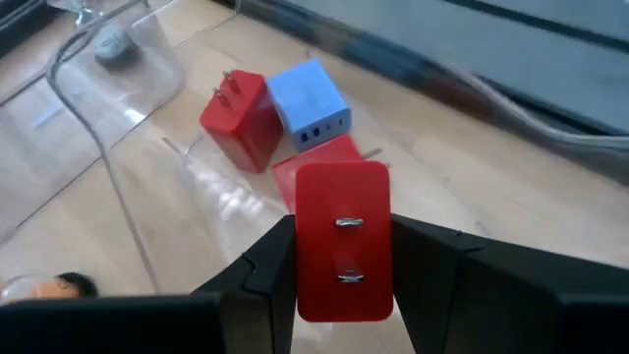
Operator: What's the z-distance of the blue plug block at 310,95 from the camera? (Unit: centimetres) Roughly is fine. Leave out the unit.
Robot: 22
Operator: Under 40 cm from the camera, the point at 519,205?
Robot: yes
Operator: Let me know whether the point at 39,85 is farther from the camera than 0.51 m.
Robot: no
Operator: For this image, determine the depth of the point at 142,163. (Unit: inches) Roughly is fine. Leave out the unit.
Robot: 10
